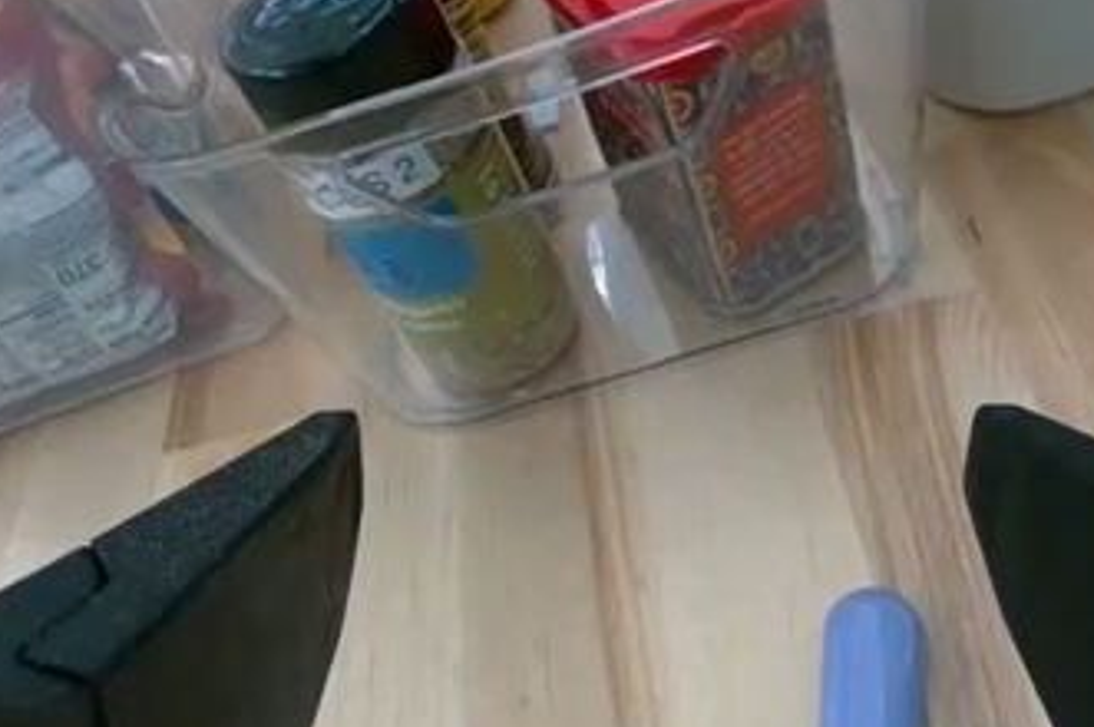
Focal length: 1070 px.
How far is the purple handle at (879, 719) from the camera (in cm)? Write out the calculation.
True span ~ 1.7 cm
Edge pixels: (821, 716), (923, 722)
Span in the image = sqrt((923 - 821)**2 + (722 - 716)**2) = 102 px
Depth = focal length * true span / span in the image = 1070 * 1.7 / 102 = 17.8 cm
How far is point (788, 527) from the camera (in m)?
0.223
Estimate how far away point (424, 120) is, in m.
0.190
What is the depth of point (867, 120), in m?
0.218
